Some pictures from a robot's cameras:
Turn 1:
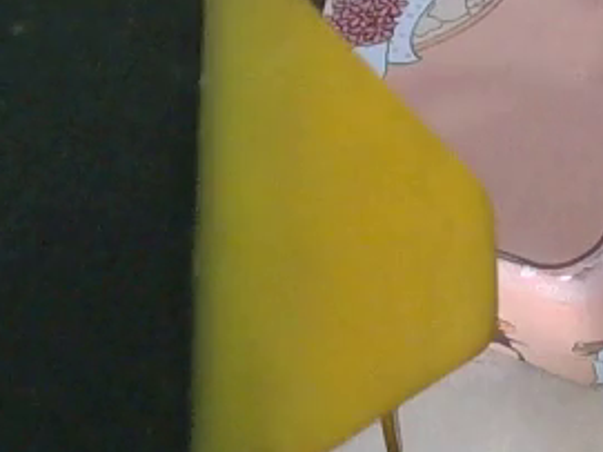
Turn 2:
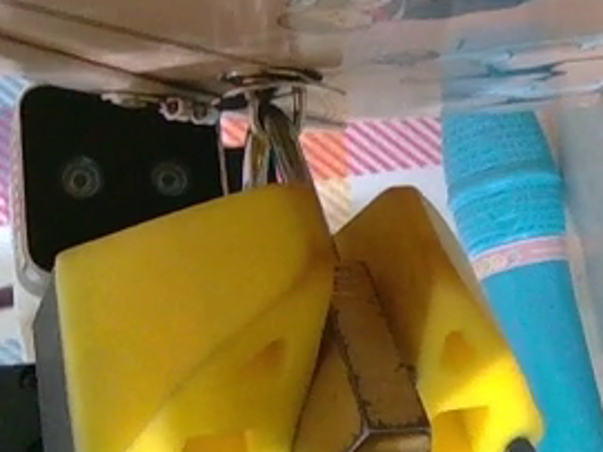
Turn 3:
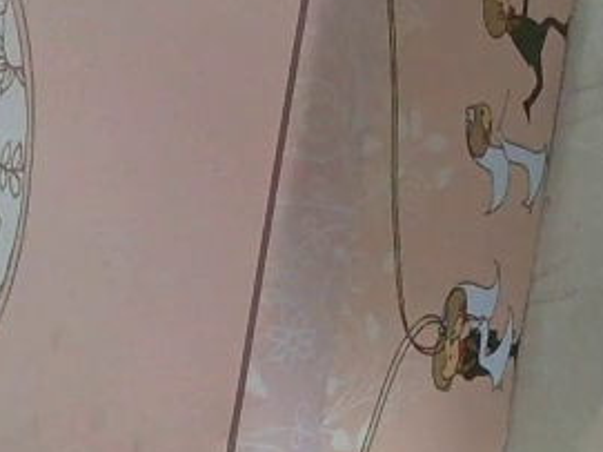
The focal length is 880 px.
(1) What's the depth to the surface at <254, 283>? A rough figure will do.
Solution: The depth of the surface at <254, 283> is 13 centimeters.
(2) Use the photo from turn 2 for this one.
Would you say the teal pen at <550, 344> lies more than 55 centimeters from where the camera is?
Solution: no
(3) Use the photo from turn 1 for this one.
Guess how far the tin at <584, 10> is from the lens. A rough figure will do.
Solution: The tin at <584, 10> sits 26 centimeters from the camera.
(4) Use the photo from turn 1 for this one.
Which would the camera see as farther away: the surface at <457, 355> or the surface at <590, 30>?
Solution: Given the surface at <457, 355> and the surface at <590, 30>, the farther one from the lens is the surface at <590, 30>.
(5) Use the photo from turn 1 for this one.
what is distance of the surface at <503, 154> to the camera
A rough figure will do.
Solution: The surface at <503, 154> appears at a camera distance of 25 centimeters.
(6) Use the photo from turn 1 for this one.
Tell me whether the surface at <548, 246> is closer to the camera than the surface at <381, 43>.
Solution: yes
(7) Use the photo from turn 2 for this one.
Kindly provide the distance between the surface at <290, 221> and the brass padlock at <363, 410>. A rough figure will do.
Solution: Going straight from the surface at <290, 221> to the brass padlock at <363, 410> covers 2 centimeters.
